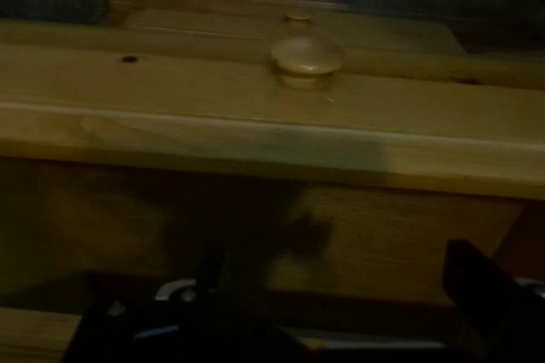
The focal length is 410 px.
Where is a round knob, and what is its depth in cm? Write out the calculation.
Position in the image: (307, 57)
Endpoints: (273, 62), (342, 62)
Apparent size = 342 - 273 = 69 px
True size ≈ 4.1 cm
Distance from the camera = focal length × true size / apparent size = 410 × 4.1 / 69 = 24.4 cm
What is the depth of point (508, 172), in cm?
21.1
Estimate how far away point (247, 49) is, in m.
0.288
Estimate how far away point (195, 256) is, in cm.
46.7
